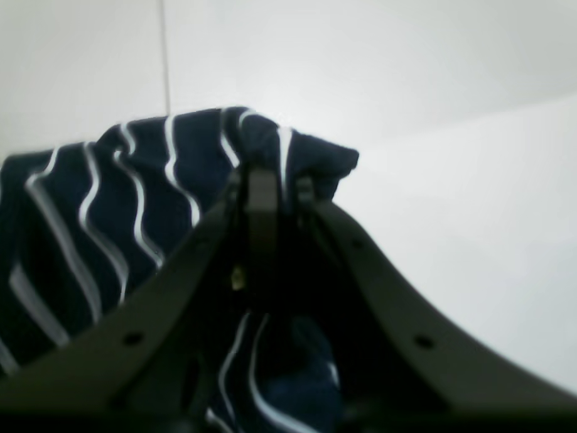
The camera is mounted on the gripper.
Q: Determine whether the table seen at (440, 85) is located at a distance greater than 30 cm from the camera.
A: No
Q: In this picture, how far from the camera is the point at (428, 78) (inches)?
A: About 8.3 in
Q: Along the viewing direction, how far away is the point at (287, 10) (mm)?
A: About 204 mm
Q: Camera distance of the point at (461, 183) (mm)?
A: About 214 mm
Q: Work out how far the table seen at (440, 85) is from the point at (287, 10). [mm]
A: About 102 mm
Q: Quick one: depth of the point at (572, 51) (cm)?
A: About 21.2 cm
